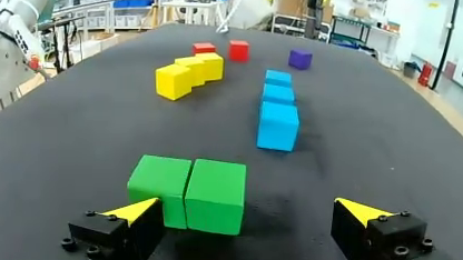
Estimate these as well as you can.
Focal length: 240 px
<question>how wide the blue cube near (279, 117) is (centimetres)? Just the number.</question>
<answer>3.2</answer>
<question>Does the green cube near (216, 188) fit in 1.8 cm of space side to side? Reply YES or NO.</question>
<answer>NO.</answer>
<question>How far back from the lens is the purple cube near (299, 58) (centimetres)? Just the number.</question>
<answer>40.4</answer>
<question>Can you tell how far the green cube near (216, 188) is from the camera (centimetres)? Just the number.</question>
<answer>11.4</answer>
